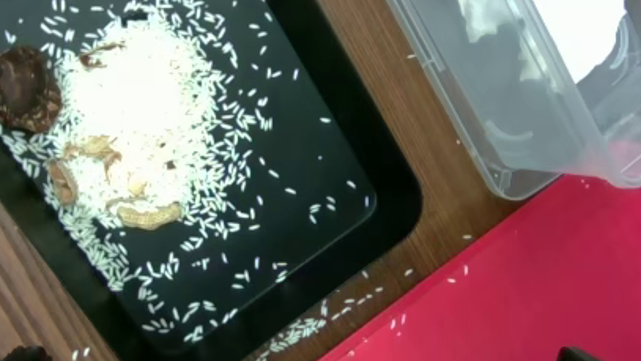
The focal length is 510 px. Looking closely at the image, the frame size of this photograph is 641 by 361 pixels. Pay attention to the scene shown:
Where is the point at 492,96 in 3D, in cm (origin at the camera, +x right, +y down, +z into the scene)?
(11.1, -5.4, 33.4)

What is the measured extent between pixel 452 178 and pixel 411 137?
0.139 ft

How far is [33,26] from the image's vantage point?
0.269 m

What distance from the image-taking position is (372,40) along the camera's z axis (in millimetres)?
334

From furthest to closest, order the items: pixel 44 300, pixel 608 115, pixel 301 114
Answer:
pixel 608 115 > pixel 301 114 > pixel 44 300

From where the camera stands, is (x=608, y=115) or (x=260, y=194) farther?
(x=608, y=115)

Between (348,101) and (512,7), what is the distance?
0.334 ft

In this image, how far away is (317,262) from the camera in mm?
320

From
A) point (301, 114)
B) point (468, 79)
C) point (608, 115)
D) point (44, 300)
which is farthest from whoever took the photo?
point (608, 115)

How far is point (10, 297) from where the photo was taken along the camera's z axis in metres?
0.267

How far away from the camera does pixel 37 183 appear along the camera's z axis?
0.269m

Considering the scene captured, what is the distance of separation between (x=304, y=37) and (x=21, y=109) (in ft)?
0.529

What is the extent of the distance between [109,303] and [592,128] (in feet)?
0.895

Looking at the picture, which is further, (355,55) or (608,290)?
(608,290)

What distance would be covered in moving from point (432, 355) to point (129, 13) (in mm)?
288

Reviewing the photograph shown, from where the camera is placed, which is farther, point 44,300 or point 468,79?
point 468,79

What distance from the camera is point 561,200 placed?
0.383 m

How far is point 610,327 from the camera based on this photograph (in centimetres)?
40.0

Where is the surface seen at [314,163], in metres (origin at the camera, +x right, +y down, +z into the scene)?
(-0.004, -0.011, 0.320)

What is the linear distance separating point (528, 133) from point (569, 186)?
0.099 meters

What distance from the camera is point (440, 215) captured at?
0.353 m

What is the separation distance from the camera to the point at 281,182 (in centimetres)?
31.3

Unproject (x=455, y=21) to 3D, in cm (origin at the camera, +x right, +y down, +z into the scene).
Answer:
(8.9, -10.5, 34.2)
